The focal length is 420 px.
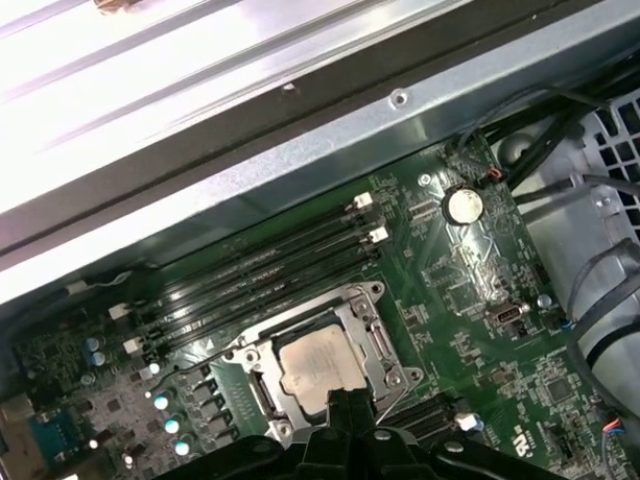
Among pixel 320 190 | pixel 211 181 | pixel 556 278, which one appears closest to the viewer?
pixel 211 181

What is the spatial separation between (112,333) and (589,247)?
0.971 ft

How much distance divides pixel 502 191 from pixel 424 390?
0.415 feet

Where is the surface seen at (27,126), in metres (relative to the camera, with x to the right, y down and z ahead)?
(-0.187, -0.073, 0.264)

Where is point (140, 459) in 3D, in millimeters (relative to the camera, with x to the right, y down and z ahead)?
(-105, 129, 240)

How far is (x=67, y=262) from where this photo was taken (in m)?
0.09

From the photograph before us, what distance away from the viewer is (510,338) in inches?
9.54

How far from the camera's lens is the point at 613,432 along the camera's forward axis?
224 millimetres

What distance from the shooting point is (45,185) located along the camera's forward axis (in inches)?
10.40

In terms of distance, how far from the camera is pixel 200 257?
0.791 ft

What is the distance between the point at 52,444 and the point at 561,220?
1.083 feet

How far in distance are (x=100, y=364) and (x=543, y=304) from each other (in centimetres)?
26.2

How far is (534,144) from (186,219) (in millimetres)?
232

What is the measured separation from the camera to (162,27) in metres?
0.27

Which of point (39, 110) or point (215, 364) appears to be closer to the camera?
point (215, 364)

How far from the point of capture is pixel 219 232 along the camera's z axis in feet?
0.73

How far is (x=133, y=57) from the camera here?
265 millimetres

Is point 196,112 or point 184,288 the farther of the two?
point 196,112

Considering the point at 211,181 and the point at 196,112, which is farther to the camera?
the point at 196,112

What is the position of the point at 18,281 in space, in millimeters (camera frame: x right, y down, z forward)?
(-68, 9, 93)

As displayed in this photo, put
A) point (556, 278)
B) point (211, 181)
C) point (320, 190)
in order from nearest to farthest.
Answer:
point (211, 181), point (320, 190), point (556, 278)

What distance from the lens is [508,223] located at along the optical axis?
0.24 meters

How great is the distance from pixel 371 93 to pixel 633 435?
0.934ft
